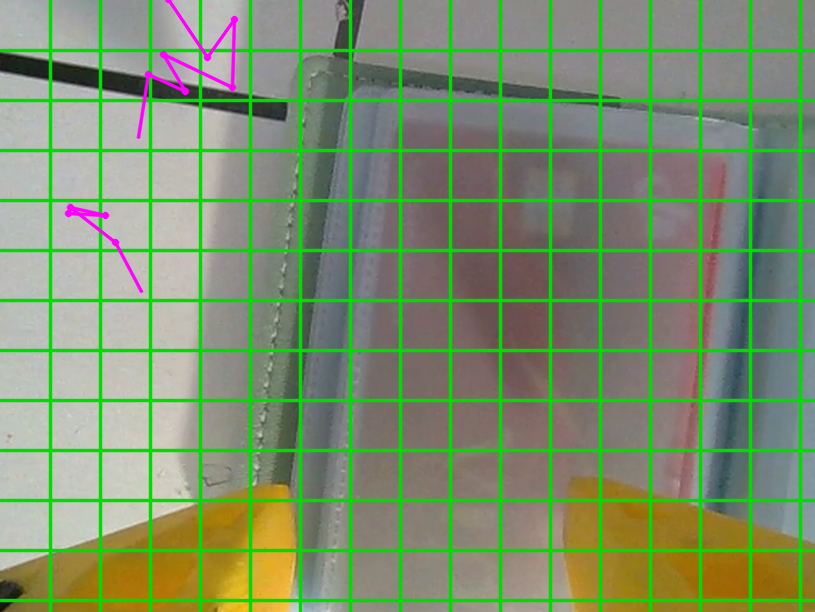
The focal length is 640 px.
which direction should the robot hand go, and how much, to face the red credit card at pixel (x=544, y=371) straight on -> Right by 1.9 cm, then up by 1.2 cm.
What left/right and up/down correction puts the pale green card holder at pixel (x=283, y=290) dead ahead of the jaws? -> Left by 2.6 cm, then up by 1.8 cm.
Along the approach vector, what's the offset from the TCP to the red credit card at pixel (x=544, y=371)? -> 1.9 cm.
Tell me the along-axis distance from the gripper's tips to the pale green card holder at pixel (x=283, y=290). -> 3.7 cm.
